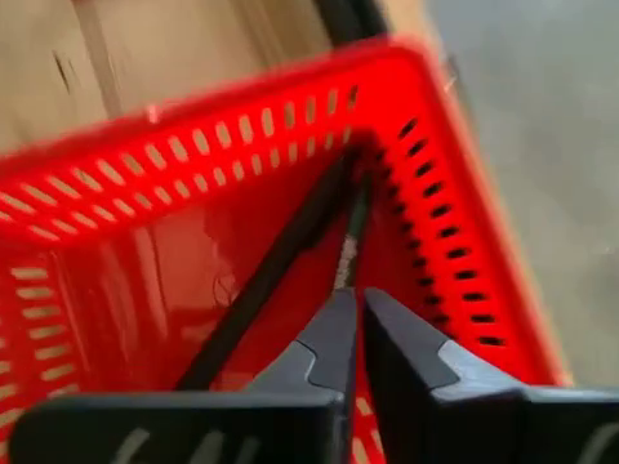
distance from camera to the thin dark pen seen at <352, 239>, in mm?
around 158mm

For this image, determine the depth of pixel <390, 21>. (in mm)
around 162mm

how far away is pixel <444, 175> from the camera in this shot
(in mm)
around 126mm

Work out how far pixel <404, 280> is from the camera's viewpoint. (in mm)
around 162mm

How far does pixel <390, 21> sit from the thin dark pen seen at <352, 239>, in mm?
around 87mm

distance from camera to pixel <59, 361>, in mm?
around 149mm

